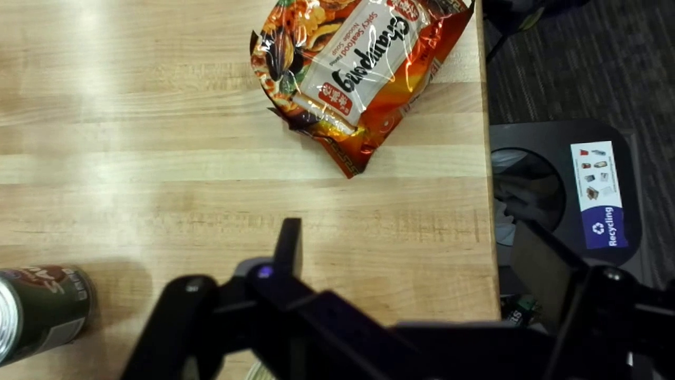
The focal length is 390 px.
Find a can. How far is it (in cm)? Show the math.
Position in the image: (44, 305)
Edge pixels: (47, 265), (47, 350)
Span in pixels = 350 − 265 = 85 px
True span ≈ 6.1 cm
Depth = focal length × true span ÷ span in pixels = 390 × 6.1 ÷ 85 = 28.0 cm
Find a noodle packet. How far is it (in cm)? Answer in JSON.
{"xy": [358, 63], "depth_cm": 28.8}
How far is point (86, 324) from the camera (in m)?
0.321
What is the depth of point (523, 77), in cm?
134.0
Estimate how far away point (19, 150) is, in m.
0.344
